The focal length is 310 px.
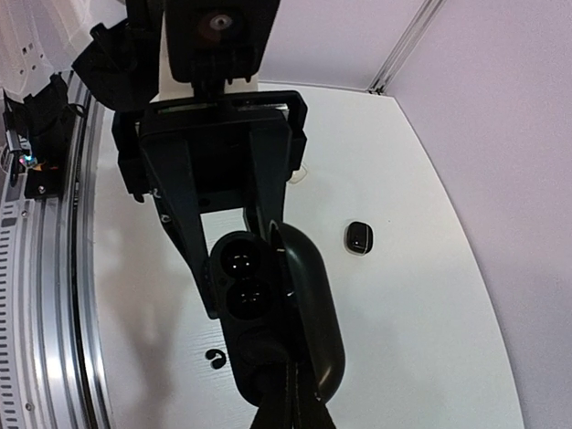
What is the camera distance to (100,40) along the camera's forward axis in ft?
0.58

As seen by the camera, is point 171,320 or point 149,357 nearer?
point 149,357

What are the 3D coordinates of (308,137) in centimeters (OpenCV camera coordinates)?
(4.3, -15.0, 59.4)

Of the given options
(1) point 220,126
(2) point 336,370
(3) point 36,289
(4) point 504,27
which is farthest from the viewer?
(4) point 504,27

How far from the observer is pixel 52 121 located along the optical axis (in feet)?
1.14

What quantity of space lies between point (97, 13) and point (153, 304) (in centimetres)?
33.5

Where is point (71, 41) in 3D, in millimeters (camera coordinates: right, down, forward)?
(-171, -138, 181)

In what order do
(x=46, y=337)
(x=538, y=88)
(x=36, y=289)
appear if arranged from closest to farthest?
(x=46, y=337)
(x=36, y=289)
(x=538, y=88)

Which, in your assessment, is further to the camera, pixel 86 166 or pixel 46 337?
pixel 86 166

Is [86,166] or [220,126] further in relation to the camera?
[86,166]

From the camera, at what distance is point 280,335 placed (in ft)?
0.32

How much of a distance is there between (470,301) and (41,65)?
2.623 feet

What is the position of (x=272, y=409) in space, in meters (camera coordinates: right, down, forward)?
(-0.003, 0.047, 0.066)

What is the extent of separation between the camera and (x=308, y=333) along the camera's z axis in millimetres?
89

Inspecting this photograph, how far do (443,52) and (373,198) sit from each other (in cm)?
39.5

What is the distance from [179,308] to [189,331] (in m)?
0.03

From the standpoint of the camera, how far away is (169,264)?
15.85 inches

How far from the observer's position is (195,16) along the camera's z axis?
82mm

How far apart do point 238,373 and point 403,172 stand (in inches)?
24.15

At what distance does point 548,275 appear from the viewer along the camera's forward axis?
0.43 meters

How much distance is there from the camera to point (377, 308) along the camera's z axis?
0.46 metres

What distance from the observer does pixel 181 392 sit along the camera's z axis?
0.33 metres

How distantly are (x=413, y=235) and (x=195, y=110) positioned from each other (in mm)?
511
